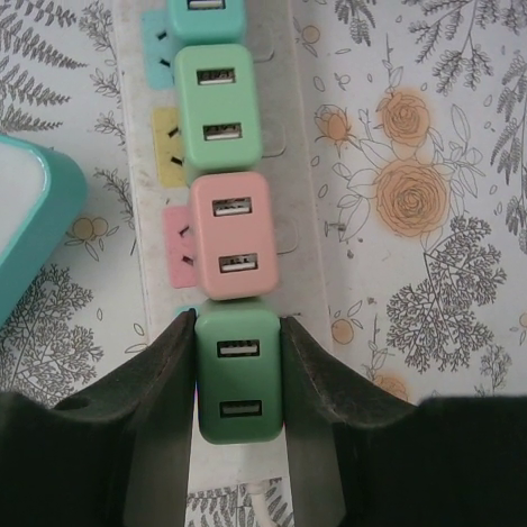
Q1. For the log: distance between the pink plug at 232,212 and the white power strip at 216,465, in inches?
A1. 4 inches.

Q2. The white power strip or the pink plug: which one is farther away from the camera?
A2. The white power strip.

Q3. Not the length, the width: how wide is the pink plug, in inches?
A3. 1 inch.

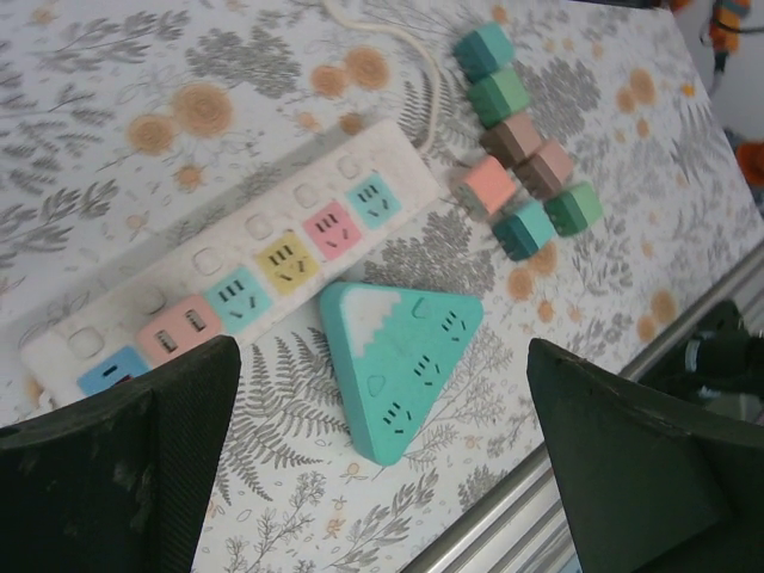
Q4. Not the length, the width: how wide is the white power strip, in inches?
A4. 3 inches.

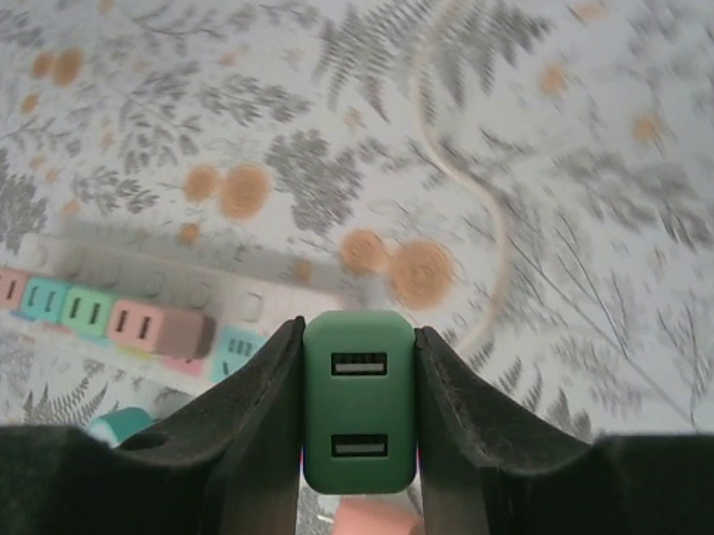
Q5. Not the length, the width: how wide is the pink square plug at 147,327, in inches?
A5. 1 inch.

